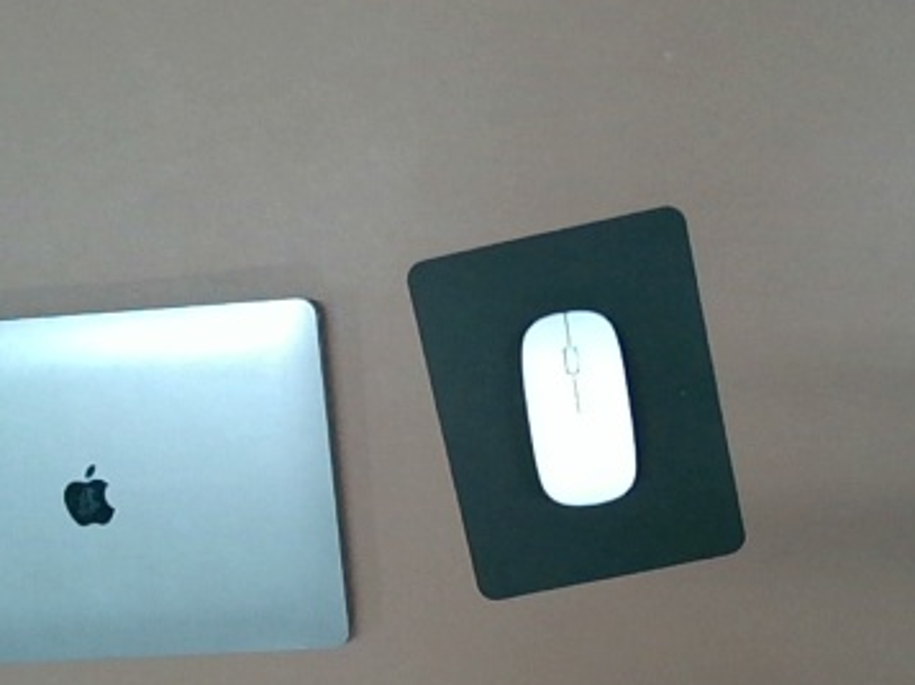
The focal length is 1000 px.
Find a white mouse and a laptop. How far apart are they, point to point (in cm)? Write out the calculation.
White mouse: pixel (577, 401), depth ≈ 56.3 cm
Laptop: pixel (78, 488), depth ≈ 60.0 cm
Difference across the image ≈ 30.5 cm
Depth difference = 60.0 - 56.3 = 3.7 cm
Straight-line distance = √(difference across the image² + depth difference²) = √(30.5² + 3.7²) = 30.7 cm
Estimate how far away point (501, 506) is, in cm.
60.0
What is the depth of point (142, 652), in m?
0.62
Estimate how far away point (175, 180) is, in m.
0.58
